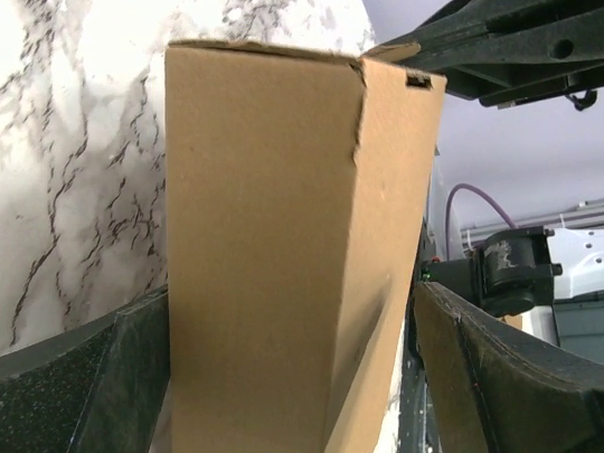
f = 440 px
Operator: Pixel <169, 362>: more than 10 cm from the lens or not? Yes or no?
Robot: Yes
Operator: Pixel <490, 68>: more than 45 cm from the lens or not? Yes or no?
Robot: No
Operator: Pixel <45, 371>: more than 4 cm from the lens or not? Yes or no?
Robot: Yes
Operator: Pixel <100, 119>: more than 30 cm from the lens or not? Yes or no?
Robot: No
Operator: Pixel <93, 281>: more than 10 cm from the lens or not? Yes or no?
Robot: Yes
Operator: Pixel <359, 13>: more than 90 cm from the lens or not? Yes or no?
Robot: No
